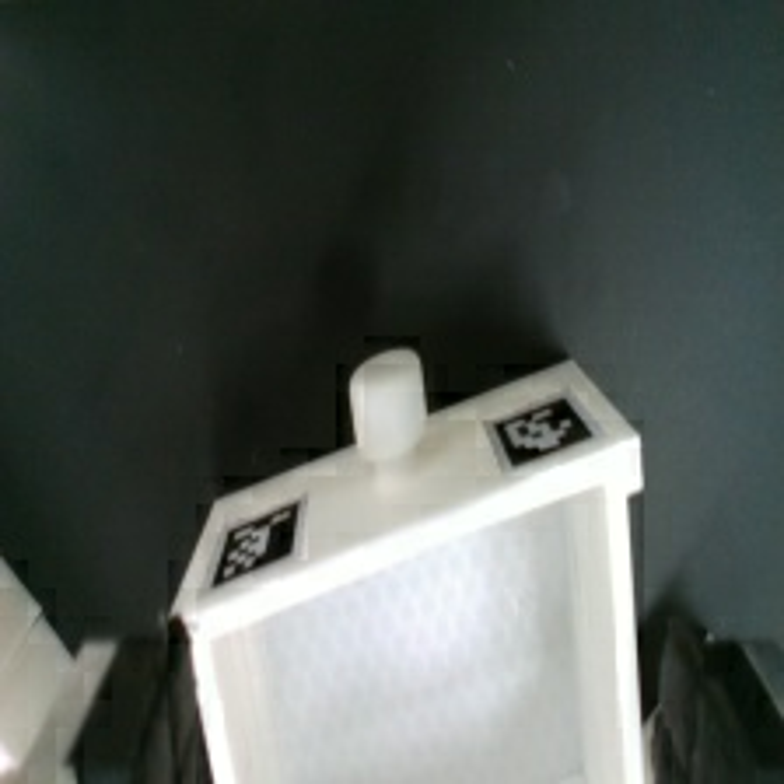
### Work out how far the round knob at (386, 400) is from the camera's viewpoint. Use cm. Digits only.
13.5

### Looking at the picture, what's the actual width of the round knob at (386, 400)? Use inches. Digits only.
0.7

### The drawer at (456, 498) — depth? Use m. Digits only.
0.132

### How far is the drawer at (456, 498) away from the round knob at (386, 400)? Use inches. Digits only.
0.9

